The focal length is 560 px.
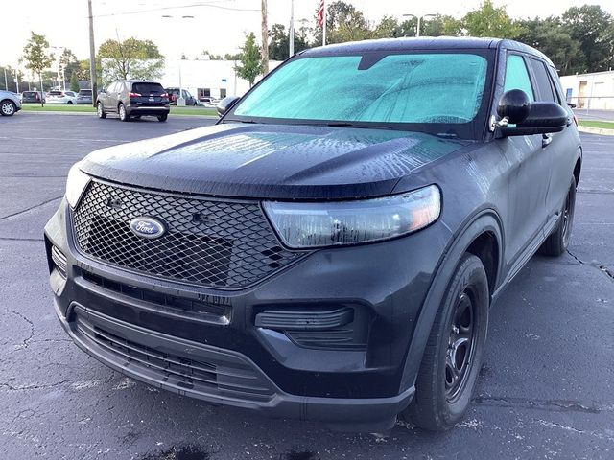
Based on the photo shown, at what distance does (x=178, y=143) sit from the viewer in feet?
8.77

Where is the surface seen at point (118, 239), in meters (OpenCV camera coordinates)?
(-0.76, 0.04, 2.26)

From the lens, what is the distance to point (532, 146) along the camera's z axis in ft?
11.4

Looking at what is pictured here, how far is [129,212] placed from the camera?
2225 mm

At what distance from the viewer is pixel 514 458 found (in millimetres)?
2420

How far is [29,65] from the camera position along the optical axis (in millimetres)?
43750

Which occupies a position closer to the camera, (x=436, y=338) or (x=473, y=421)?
(x=436, y=338)

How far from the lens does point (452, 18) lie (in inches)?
1508

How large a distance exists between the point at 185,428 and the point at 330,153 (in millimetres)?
1426

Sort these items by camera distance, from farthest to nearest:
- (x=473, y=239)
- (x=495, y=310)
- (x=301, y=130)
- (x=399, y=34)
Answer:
1. (x=399, y=34)
2. (x=495, y=310)
3. (x=301, y=130)
4. (x=473, y=239)

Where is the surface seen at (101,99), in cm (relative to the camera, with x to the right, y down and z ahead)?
(-955, -608, 2616)

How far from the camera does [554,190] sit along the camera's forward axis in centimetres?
419

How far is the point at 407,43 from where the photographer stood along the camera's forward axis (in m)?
3.68

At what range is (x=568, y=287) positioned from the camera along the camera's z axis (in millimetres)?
4543

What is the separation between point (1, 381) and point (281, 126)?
2.05 meters

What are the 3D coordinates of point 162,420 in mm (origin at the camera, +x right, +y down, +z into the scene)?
(-683, 901, 2664)

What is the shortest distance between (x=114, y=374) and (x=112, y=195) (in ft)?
4.06

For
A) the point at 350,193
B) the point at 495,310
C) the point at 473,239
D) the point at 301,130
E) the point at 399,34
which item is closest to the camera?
the point at 350,193

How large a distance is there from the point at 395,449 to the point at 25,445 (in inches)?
63.8

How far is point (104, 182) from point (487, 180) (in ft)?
5.64

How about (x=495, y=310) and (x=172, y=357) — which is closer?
(x=172, y=357)

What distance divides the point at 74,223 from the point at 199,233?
78 cm

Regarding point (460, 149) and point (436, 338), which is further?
point (460, 149)
